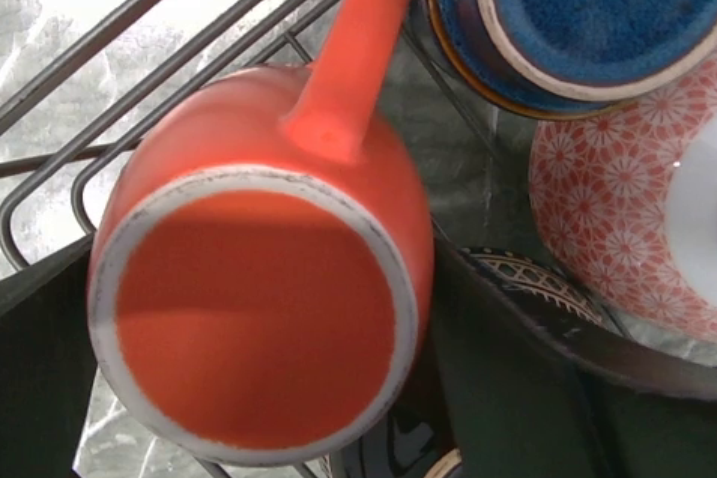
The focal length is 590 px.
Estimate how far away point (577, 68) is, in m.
0.112
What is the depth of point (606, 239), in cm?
16.8
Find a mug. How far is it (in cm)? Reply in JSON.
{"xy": [259, 287], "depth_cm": 10.0}
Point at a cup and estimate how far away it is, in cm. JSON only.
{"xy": [656, 191], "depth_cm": 15.4}
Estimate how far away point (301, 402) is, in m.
0.106
